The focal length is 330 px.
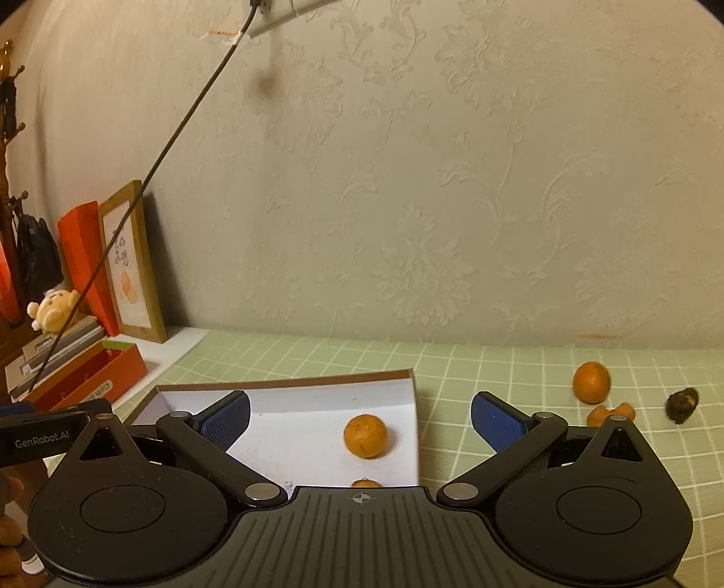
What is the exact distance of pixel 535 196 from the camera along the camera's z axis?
13.00 inches

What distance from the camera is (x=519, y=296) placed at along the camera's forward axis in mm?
390

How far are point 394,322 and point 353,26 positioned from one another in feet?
1.357

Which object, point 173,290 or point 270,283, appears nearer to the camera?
point 270,283

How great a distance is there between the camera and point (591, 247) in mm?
324

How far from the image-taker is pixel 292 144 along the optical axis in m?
0.423

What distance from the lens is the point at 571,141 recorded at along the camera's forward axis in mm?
283

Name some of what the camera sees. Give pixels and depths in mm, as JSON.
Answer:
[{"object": "orange", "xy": [365, 437], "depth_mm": 274}]

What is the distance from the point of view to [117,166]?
1.973 feet

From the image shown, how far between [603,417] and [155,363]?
67.3 cm

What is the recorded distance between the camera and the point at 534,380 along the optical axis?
33.1 cm

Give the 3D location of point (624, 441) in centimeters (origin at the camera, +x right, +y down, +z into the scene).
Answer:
(7.1, 3.5, 6.6)

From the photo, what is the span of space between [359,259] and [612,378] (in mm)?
358

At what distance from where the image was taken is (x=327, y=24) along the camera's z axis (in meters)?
0.320

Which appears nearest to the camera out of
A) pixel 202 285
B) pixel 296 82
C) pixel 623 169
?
pixel 623 169

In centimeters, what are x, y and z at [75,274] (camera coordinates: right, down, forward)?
(-83.6, -11.1, 72.5)

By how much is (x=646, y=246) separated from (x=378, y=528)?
0.426 meters

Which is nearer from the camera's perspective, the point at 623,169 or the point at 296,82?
the point at 623,169
